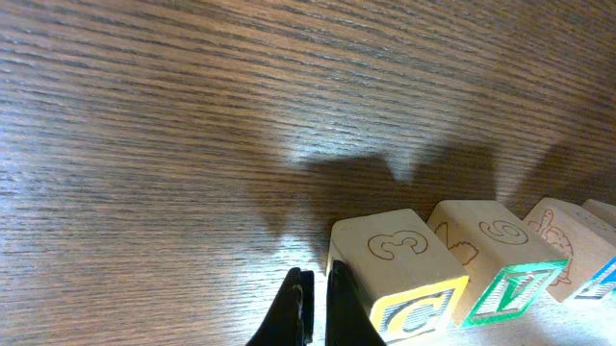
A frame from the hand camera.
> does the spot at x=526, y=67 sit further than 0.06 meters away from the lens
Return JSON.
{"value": true}
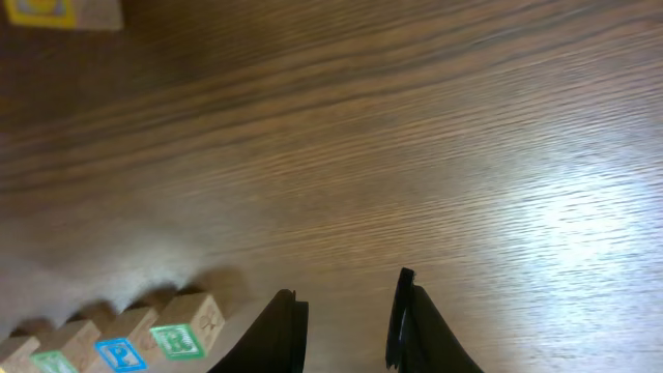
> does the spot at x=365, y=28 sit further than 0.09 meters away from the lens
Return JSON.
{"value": true}
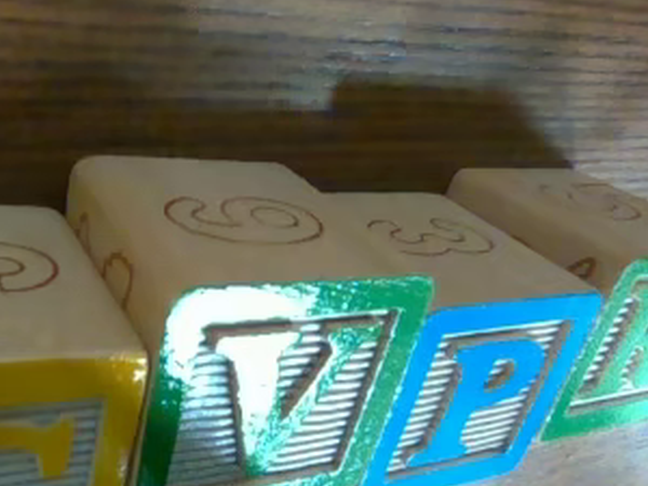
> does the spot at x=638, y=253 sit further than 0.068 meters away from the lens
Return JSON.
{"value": true}
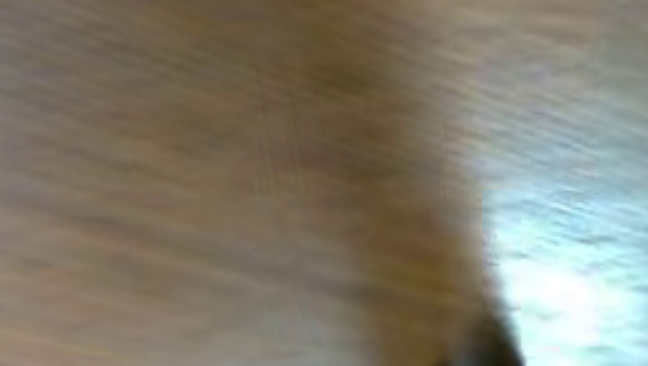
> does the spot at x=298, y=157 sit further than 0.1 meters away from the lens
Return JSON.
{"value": false}
